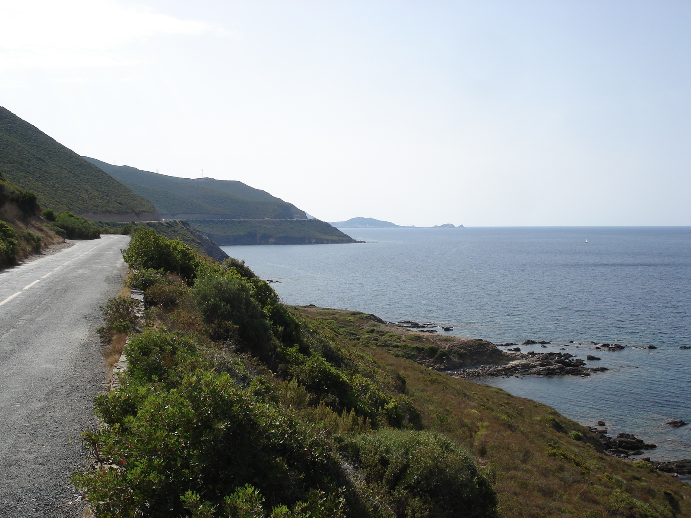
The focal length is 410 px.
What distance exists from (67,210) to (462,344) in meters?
46.2

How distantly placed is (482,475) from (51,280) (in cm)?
1456

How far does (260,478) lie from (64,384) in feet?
13.7

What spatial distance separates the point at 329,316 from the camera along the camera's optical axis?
153ft

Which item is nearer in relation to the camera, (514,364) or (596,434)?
(596,434)

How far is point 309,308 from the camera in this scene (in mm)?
51438

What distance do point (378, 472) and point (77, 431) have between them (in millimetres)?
4388

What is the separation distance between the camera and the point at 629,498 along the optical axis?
14.9 metres

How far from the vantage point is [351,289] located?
72.6 m

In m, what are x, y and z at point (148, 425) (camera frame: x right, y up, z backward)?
(-1.86, -1.57, -3.90)

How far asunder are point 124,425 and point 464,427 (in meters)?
15.6

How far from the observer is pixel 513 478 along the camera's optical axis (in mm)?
14062

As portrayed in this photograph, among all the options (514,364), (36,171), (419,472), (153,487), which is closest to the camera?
(153,487)

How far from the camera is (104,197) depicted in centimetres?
6241

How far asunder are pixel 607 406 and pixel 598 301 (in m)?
36.2

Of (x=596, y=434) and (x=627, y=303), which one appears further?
(x=627, y=303)

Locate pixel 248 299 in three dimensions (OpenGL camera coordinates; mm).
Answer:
(-2814, -1172, -11992)

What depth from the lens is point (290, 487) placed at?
4121 millimetres

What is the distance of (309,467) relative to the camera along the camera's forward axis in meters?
4.60

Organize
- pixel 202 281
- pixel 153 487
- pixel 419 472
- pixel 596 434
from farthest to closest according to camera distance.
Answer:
pixel 596 434 > pixel 202 281 > pixel 419 472 > pixel 153 487

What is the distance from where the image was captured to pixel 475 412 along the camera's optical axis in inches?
795

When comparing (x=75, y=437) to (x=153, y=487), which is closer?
(x=153, y=487)

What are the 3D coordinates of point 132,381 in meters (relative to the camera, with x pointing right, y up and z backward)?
(-2.86, -1.65, -5.55)
